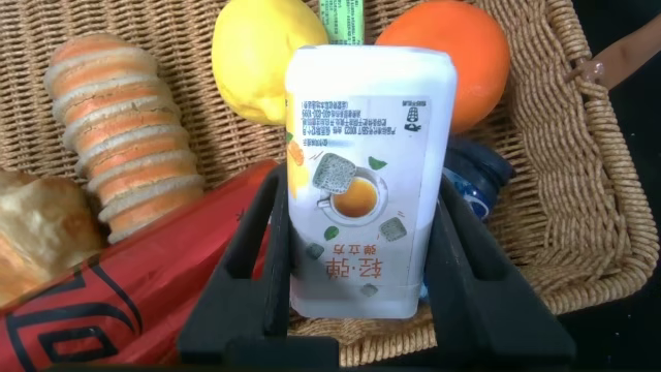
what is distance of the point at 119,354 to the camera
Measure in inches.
4.8 inches

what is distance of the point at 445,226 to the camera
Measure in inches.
4.1 inches

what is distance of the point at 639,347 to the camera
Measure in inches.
7.8 inches

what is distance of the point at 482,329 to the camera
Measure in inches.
3.0 inches

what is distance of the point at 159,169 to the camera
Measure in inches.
7.3 inches

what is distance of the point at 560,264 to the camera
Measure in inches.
6.9 inches

